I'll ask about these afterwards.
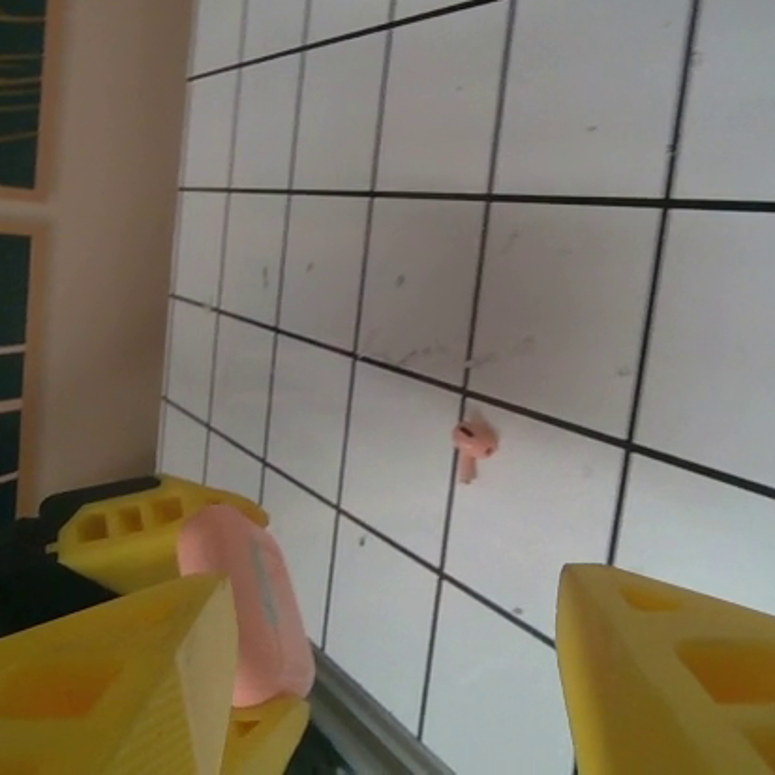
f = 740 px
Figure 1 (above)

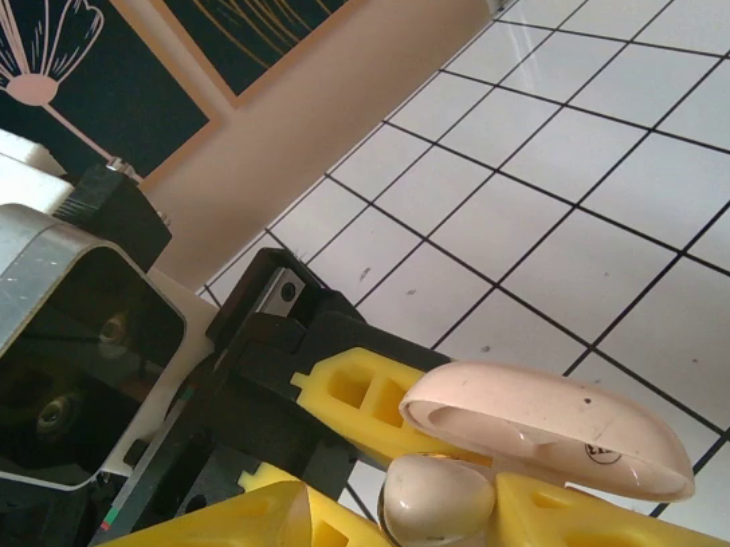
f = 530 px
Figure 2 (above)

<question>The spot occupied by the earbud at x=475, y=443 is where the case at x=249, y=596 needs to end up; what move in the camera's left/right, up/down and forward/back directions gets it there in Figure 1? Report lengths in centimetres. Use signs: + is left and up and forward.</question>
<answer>(-8.4, +1.8, +16.3)</answer>
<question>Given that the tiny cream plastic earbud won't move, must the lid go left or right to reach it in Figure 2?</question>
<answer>left</answer>
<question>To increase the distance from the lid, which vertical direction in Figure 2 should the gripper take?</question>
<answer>down</answer>
